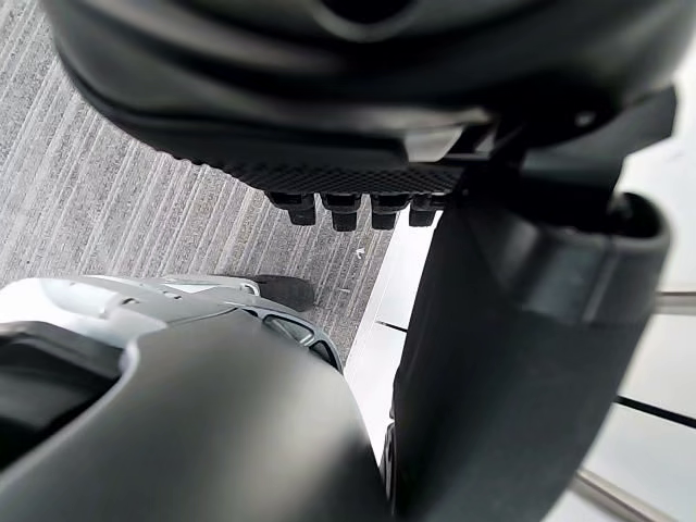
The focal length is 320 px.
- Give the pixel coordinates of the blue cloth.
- not in frame
- How far away from the viewer does pixel (32, 119) sit, in inches?
- 19in
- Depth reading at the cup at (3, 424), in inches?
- cup not found
- Find which of the grey floor at (131, 218) and pixel (434, 120) lies farther from the camera.
- the grey floor at (131, 218)
